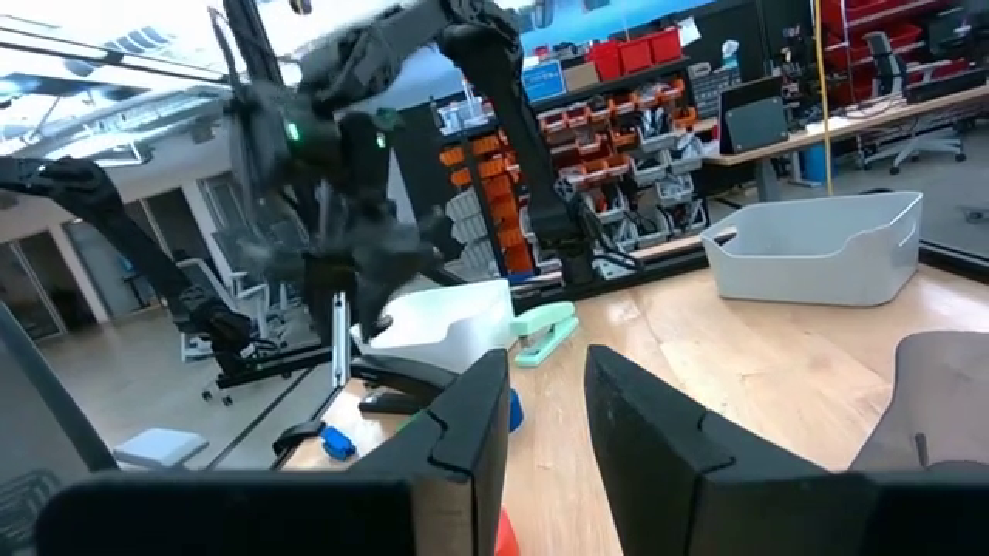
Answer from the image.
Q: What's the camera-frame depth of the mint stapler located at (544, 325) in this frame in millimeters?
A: 607 mm.
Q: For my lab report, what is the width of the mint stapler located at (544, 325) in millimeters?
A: 56 mm.
